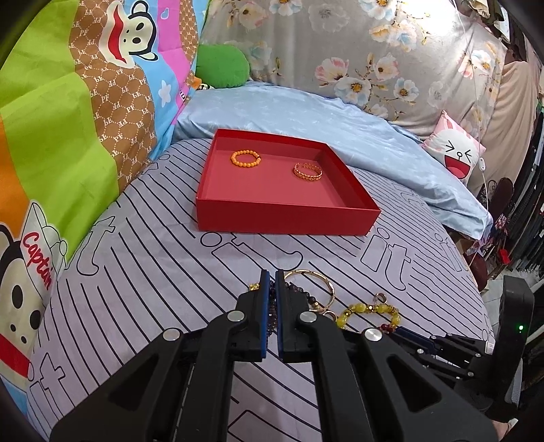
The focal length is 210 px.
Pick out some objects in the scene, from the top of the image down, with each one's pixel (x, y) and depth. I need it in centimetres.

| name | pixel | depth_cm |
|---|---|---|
| green pillow | [218, 66] | 75.1 |
| light blue blanket | [363, 140] | 58.9 |
| red box | [267, 197] | 31.4 |

